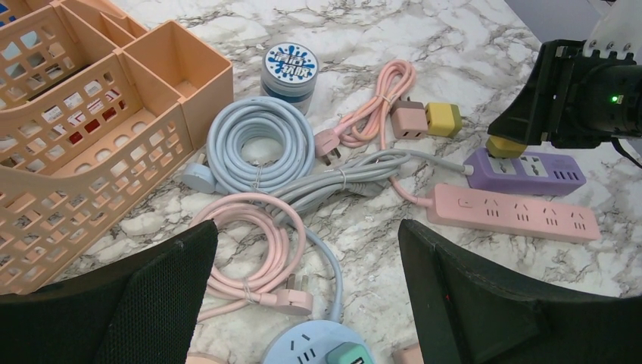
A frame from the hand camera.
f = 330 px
**If we moved the pink power strip instead of the camera, which way sideways would it need to go to be horizontally centred in the photo?**
Left.

**Hey, can you tell whether the plug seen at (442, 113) is left or right of the gripper in this picture?**
Right.

**Which way in the image, up or down, should the robot move the pink power strip to put it at the plug?**
Up.

